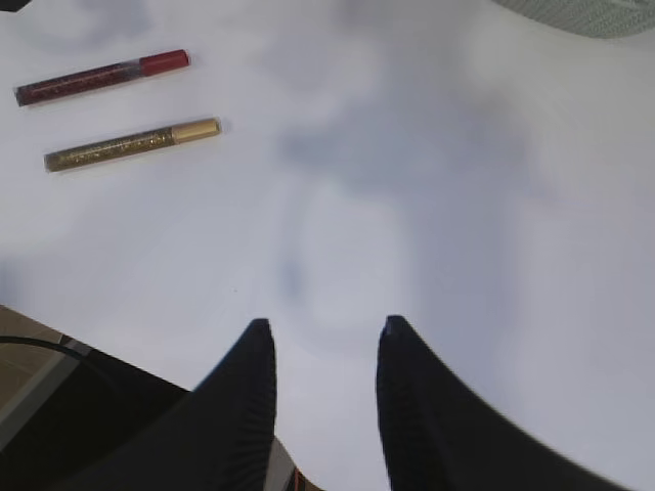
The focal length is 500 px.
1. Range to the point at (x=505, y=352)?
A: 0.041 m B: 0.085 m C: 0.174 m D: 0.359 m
D
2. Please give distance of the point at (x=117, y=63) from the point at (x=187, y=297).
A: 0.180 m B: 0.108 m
A
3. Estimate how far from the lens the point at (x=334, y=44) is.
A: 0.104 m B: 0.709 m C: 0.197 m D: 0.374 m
D
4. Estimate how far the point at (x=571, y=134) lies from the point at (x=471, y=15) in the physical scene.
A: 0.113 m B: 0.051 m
A
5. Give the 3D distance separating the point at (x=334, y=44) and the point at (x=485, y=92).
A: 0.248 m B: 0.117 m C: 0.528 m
B
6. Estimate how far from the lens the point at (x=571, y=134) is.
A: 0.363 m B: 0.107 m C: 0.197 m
A
